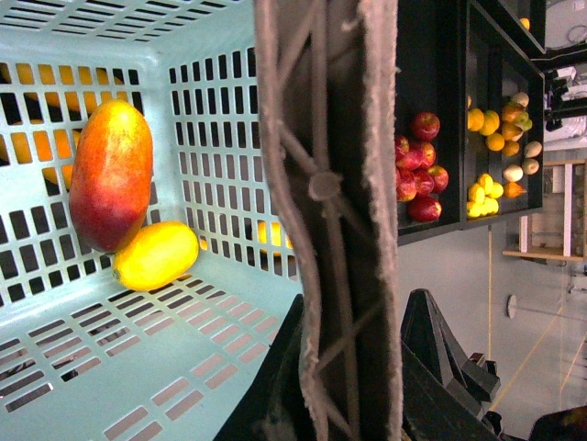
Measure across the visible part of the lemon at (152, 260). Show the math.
True span ≈ 7.5 cm
Edge pixels: (126, 287), (187, 226)
Apparent span = √((187 − 126)² + (287 − 226)²) = 86 px
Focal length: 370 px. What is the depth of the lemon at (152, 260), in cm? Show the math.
Depth = focal length × true span / apparent span = 370 × 7.5 / 86 = 32.3 cm
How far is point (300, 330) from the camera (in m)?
0.085
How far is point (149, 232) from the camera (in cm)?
32.4
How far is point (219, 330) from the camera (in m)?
0.281
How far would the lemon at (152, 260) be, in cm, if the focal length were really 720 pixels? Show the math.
Depth = focal length × true span / apparent span = 720 × 7.5 / 86 = 62.8 cm
